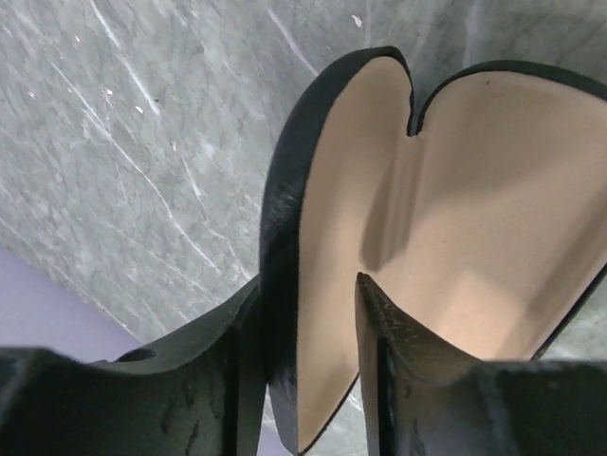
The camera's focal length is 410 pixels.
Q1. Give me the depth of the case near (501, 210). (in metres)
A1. 0.120 m, roughly.

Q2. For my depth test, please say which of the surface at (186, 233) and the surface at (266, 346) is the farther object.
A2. I think the surface at (186, 233).

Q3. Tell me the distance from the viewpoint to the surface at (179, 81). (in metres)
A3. 0.163 m from the camera.

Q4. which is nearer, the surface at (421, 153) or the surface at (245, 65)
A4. The surface at (421, 153) is the nearer one.

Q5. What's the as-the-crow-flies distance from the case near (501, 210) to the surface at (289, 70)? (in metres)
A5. Straight line: 0.081 m.

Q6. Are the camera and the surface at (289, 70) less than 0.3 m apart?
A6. yep

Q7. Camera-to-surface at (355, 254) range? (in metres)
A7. The surface at (355, 254) sits about 0.125 m away.

